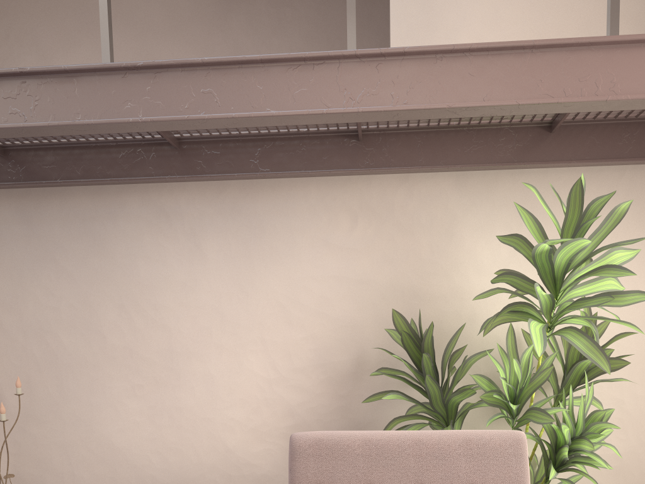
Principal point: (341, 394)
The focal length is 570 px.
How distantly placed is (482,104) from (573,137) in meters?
0.90

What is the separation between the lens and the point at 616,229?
8.62ft

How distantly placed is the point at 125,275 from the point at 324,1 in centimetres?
300

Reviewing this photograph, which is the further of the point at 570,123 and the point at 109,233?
the point at 109,233

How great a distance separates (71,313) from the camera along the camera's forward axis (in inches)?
112

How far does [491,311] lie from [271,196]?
1.18 m

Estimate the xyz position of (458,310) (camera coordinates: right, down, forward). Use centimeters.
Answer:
(55, -40, 271)

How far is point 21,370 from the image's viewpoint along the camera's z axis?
2886 millimetres

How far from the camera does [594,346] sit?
6.35 ft

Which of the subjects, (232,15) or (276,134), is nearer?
(276,134)

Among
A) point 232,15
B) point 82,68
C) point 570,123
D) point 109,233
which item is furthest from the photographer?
point 232,15

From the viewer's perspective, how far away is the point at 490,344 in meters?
2.71

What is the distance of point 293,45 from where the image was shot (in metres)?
4.39

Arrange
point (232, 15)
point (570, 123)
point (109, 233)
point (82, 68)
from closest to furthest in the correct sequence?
point (82, 68), point (570, 123), point (109, 233), point (232, 15)

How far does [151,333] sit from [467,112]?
68.9 inches

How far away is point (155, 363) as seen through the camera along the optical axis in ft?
9.30

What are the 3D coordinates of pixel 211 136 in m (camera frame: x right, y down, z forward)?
(-0.61, -1.21, 2.67)

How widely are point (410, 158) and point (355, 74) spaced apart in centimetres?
73

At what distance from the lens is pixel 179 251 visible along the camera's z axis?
2774 mm

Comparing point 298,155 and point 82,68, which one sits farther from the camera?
point 298,155

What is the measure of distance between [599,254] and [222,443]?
6.59ft

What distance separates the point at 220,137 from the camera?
2678 mm

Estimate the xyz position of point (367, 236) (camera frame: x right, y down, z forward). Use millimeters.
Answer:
(122, -751, 2706)
